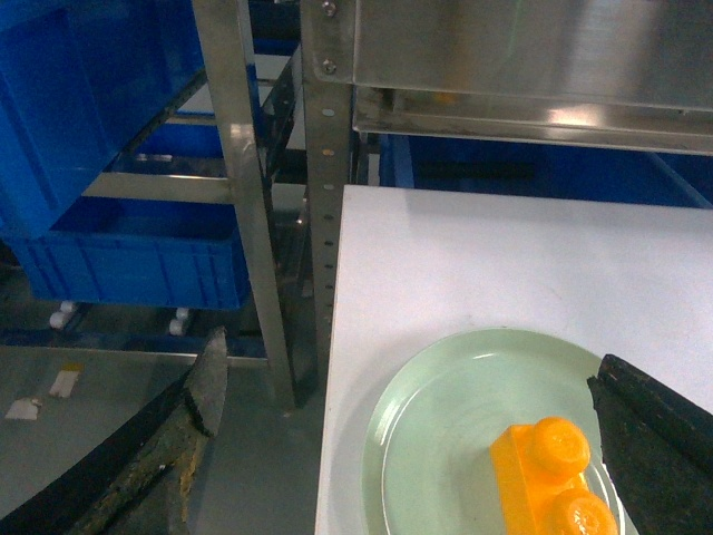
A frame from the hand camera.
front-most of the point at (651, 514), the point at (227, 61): the point at (651, 514)
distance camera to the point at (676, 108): 300mm
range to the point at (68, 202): 421mm
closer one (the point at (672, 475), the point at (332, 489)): the point at (672, 475)
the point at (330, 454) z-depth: 248mm
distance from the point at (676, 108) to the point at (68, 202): 501mm
